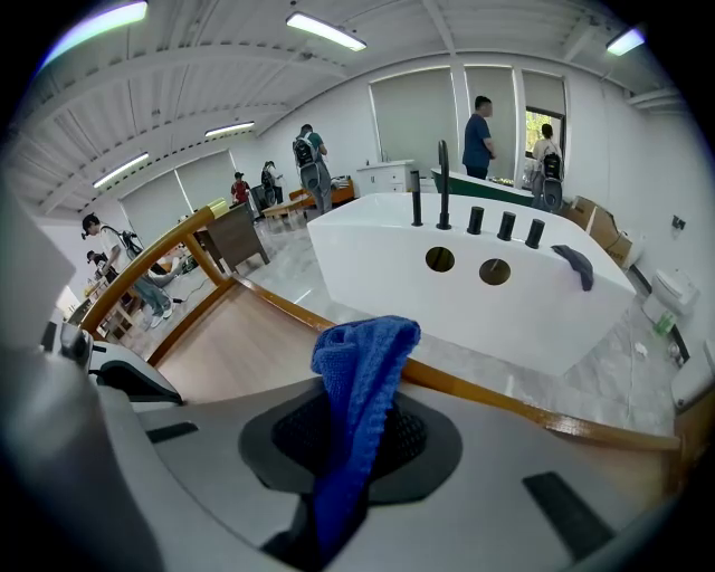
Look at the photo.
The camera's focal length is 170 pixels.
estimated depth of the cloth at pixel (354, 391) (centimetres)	7
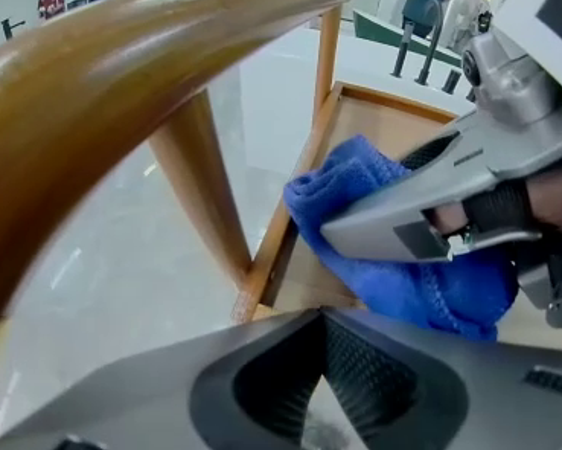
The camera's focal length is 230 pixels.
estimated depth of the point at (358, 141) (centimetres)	13
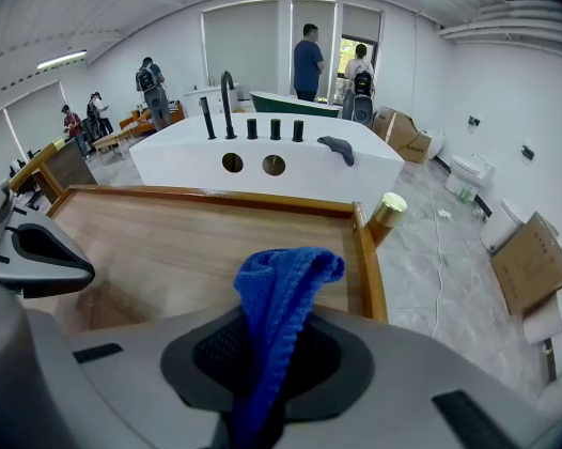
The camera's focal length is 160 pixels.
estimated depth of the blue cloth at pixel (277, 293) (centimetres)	8
